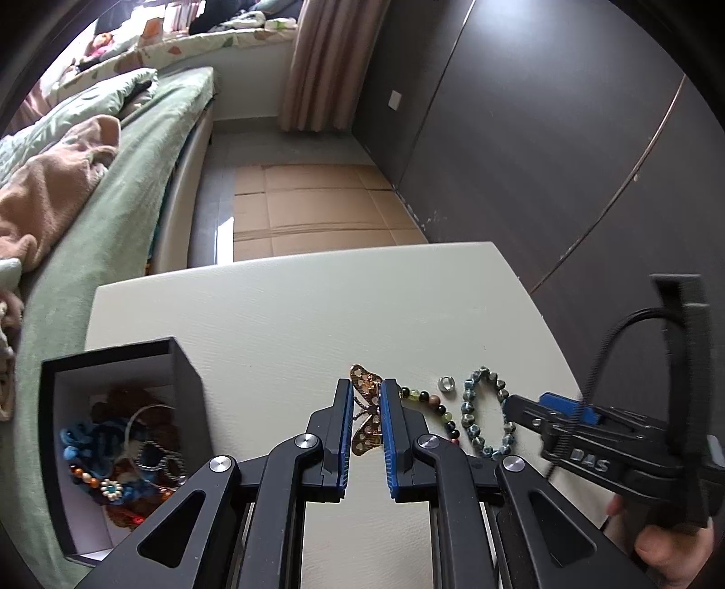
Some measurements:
Q1. Where along the depth axis is the point at (253, 313), counting from the camera? Use a full sentence.
A1. In this image, the depth of the point at (253, 313) is roughly 195 mm.

Q2. Give me the direct distance from the point at (231, 144) to the point at (253, 313). Use a full sentence.
A2. The real-world distance between the point at (231, 144) and the point at (253, 313) is approximately 1431 mm.

Q3. Camera distance of the point at (231, 144)? Use a full sentence.
A3. Measured from the camera, the point at (231, 144) is 1134 mm away.

Q4. How far away does the point at (403, 119) sit from the point where this was shot? Use a full sentence.
A4. As far as I can tell, the point at (403, 119) is 964 mm from the camera.

Q5. Depth-wise, the point at (564, 445) or the point at (205, 233): which comes first? Use a full sentence.
A5. From the camera's viewpoint, the closer of the point at (564, 445) and the point at (205, 233) is the point at (564, 445).

Q6. Give the depth of the point at (384, 470) relative to the camera. Use a full sentence.
A6. In camera coordinates, the point at (384, 470) has a depth of 158 mm.

Q7. What distance separates the point at (599, 306) from the camera? Use a full sentence.
A7. In this image, the depth of the point at (599, 306) is roughly 445 mm.

